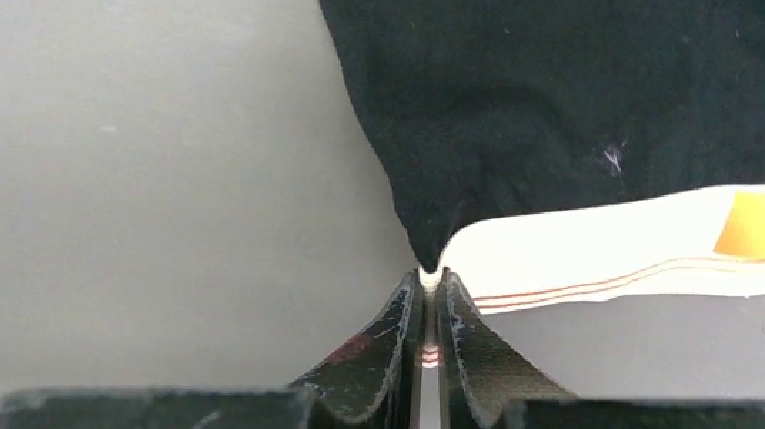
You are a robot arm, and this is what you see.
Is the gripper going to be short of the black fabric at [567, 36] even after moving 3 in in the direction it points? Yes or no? no
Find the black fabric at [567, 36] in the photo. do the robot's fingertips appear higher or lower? The robot's fingertips are lower in the photo.
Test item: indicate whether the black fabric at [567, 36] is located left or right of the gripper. Horizontally, the black fabric at [567, 36] is offset from the gripper to the right.
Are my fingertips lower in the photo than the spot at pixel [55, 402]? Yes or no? No.
